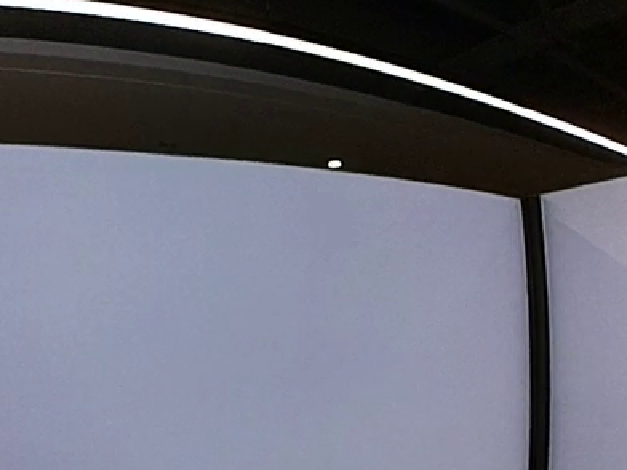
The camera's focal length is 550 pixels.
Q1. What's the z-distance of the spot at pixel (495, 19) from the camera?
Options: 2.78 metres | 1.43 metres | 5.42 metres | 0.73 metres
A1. 2.78 metres

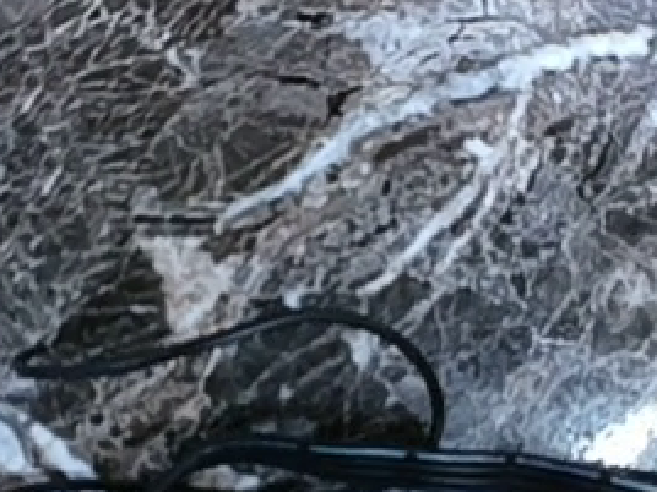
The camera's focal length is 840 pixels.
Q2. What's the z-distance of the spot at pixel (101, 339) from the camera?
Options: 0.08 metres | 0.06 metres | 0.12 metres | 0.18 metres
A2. 0.12 metres

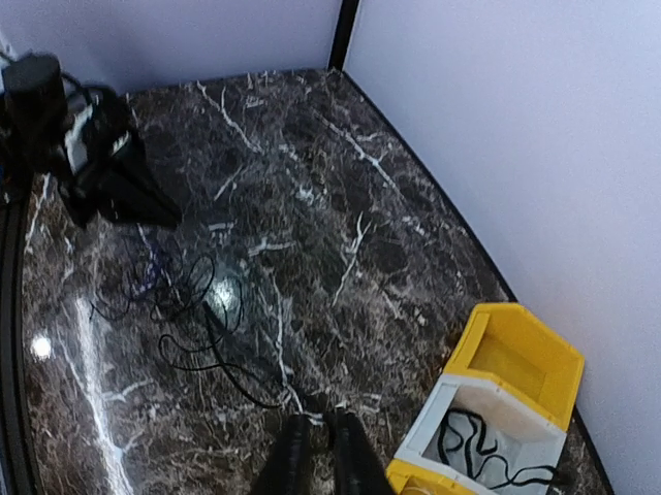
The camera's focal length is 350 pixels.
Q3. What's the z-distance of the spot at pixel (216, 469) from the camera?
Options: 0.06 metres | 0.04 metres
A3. 0.06 metres

